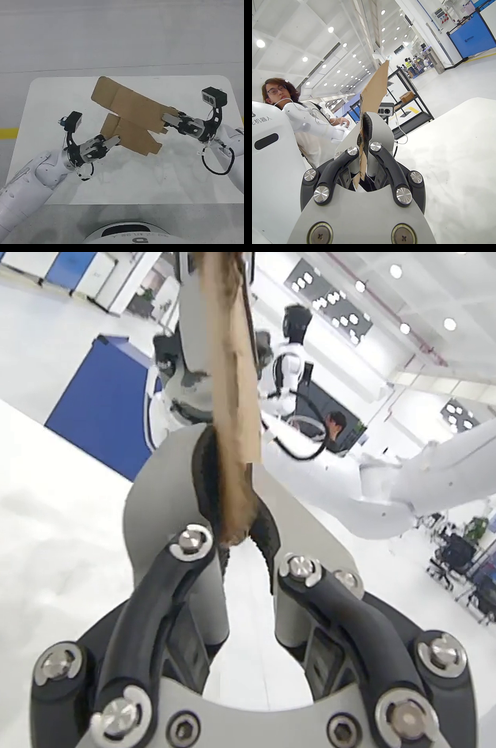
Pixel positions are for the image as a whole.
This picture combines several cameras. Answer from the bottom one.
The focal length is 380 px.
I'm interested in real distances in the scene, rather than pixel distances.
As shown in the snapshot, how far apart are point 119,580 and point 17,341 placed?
341.6cm

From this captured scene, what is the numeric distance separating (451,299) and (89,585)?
8.11 meters

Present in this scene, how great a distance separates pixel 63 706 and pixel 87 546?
1.431 ft

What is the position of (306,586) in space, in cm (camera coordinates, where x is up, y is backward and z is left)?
(-1.9, -8.6, -1.3)

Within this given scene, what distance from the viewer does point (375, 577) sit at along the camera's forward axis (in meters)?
4.12

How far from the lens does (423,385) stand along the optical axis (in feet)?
24.17

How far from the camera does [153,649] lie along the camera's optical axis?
75 millimetres

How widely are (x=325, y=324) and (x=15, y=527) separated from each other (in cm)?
791.9

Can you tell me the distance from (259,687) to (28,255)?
6.04 meters

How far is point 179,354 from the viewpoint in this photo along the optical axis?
0.26m

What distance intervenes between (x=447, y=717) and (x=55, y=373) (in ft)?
11.40

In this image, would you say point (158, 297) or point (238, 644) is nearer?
point (238, 644)

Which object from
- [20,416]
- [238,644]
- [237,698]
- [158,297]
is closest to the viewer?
[20,416]

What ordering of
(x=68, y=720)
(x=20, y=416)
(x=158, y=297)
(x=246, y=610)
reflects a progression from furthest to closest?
(x=158, y=297) > (x=246, y=610) > (x=20, y=416) > (x=68, y=720)

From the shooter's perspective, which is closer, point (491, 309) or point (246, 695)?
point (246, 695)

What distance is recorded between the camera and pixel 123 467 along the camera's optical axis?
1.10 metres

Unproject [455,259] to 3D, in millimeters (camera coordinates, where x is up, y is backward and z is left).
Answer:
(3952, -5671, -3416)

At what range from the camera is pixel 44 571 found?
40.2 cm

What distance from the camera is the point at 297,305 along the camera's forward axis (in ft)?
7.81

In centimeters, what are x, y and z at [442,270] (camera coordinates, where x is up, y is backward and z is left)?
(397.7, -603.1, -338.4)

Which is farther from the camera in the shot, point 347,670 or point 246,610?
point 246,610

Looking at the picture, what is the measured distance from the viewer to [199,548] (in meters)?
0.10

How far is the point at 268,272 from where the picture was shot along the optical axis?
7113 mm
